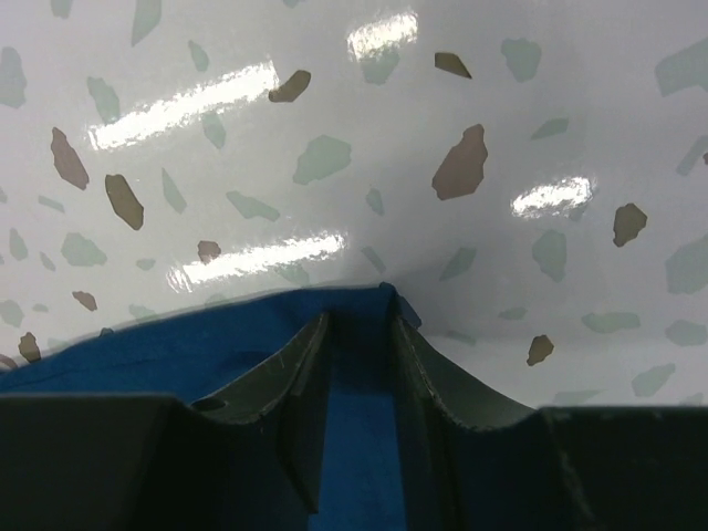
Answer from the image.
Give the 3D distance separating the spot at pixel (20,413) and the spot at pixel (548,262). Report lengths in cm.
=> Somewhere around 13 centimeters.
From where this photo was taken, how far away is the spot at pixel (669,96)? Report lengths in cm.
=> The spot at pixel (669,96) sits about 11 centimeters away.
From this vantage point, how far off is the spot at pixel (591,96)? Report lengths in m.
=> The camera is 0.11 meters from the spot at pixel (591,96).
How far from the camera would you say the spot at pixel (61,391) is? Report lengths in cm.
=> Looks like 21 centimeters.
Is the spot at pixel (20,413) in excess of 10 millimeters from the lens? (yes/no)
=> Yes
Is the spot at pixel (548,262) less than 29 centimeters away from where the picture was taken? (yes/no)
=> Yes
